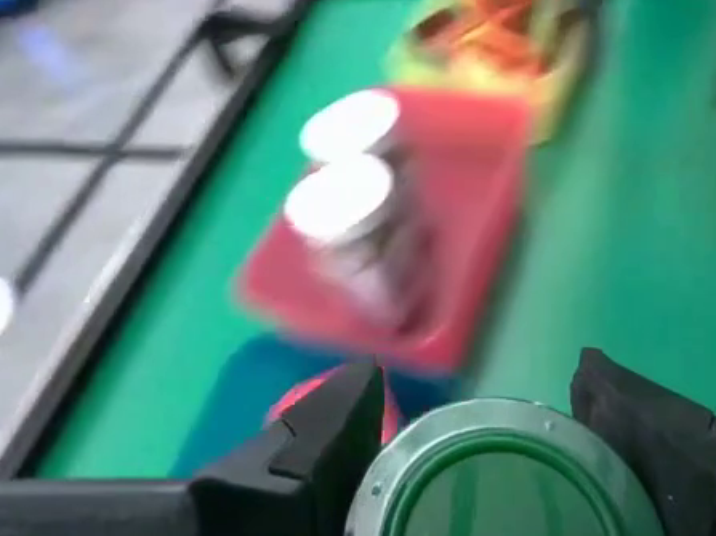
The lid at column 335, row 205: how wide, in cm? A rough figure will do. Don't use digits.
six centimetres

How far off is the green-lidded jar at column 498, row 490 from the lid at column 335, row 205, in cm? A rough figure will do. Don't use digits.
twenty-one centimetres

